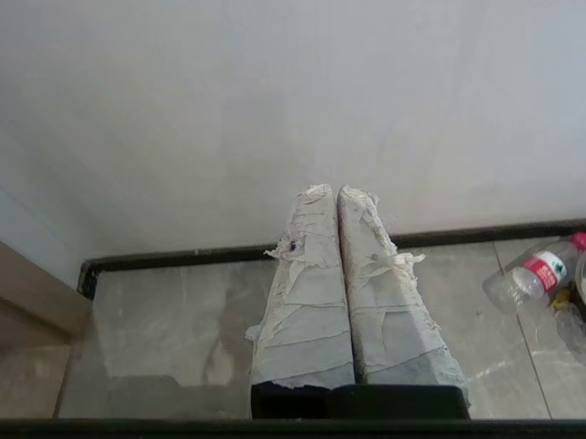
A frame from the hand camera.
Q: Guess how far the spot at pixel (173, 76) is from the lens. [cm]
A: 44.8 centimeters
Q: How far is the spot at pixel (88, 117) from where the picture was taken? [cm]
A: 49.4 centimeters
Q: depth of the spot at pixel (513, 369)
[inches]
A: 25.5 inches
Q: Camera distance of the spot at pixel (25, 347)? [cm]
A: 73.8 centimeters
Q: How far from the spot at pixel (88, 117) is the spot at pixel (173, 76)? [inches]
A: 5.3 inches
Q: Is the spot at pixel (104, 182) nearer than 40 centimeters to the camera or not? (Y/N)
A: N
